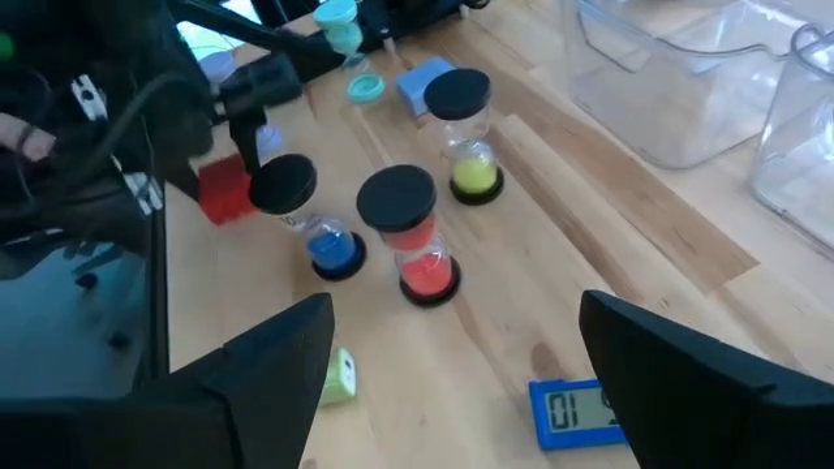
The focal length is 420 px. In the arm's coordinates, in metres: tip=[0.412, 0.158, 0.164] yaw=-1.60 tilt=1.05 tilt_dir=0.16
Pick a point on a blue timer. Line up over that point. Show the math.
Blue timer: at (572, 411)
Where the gripper would land: (534, 438)
Error right in the picture ≈ 0.023 m
Error up in the picture ≈ 0.014 m
Picture right, in the arm's axes = (cos(yaw), sin(yaw)) = (cos(-1.60), sin(-1.60)) = (-0.029, -1.000)
Picture up, in the arm's axes = (-sin(yaw), cos(yaw)) = (1.000, -0.029)
Move = error right × picture right + error up × picture up = 0.023 × (-0.029, -1.000) + 0.014 × (1.000, -0.029) = (0.013, -0.023) m
Target = tip + move = (0.412, 0.158) + (0.013, -0.023) = (0.425, 0.135) m
Length of the move = √(0.013² + (-0.023)²) = 0.026 m
Lined up before the move (within 0.02 m)? 0.026 ≥ 0.02, so no
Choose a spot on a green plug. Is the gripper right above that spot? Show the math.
Green plug: at (340, 375)
Where the gripper would land: (534, 438)
Error right in the picture ≈ -0.110 m
Error up in the picture ≈ 0.039 m
Picture right, in the arm's axes = (cos(yaw), sin(yaw)) = (cos(-1.60), sin(-1.60)) = (-0.029, -1.000)
Picture up, in the arm's axes = (-sin(yaw), cos(yaw)) = (1.000, -0.029)
Move = error right × picture right + error up × picture up = -0.110 × (-0.029, -1.000) + 0.039 × (1.000, -0.029) = (0.042, 0.109) m
Target = tip + move = (0.412, 0.158) + (0.042, 0.109) = (0.454, 0.267) m
Length of the move = √(0.042² + 0.109²) = 0.117 m
Lined up (within 0.02 m)? 0.117 ≥ 0.02, so no
